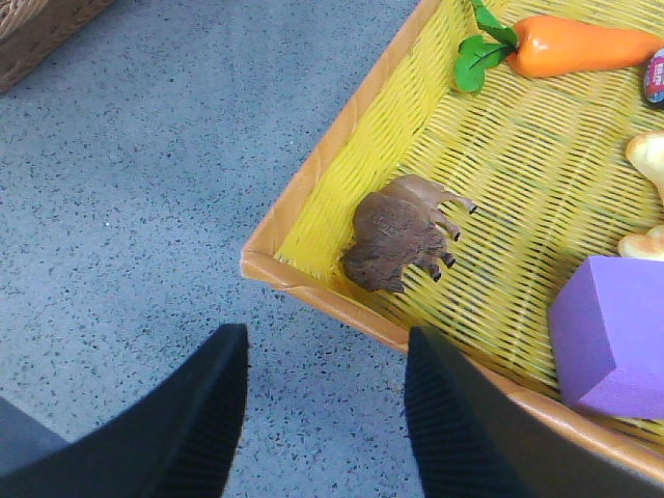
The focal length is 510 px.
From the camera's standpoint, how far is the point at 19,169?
336 mm

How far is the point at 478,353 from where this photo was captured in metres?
0.28

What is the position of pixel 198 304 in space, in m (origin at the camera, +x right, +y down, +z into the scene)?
(-0.076, 0.039, 0.297)

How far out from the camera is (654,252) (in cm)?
29.3

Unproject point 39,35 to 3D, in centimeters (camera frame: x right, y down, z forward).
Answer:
(-20.4, -14.2, 36.4)

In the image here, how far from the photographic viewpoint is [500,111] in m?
0.38

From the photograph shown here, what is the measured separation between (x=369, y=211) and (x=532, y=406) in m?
0.13

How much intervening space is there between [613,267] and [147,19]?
37.6 cm

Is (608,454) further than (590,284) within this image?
No

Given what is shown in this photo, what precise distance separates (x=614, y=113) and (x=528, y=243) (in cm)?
14.6

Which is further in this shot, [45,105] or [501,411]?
[45,105]

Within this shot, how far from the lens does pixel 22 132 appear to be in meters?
0.35

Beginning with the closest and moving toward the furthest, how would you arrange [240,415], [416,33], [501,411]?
[501,411], [240,415], [416,33]

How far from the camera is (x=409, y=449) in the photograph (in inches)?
10.40

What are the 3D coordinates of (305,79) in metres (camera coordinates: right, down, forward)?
(-0.018, -0.121, 0.393)

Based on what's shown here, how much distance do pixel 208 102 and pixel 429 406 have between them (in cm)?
33.2

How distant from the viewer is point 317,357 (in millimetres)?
286

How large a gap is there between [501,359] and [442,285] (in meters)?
0.05

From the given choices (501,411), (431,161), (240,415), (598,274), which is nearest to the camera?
(501,411)

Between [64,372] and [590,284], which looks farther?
[64,372]

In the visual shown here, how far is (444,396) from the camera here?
0.08 meters

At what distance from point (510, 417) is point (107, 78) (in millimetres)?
387

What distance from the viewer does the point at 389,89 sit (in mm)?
301
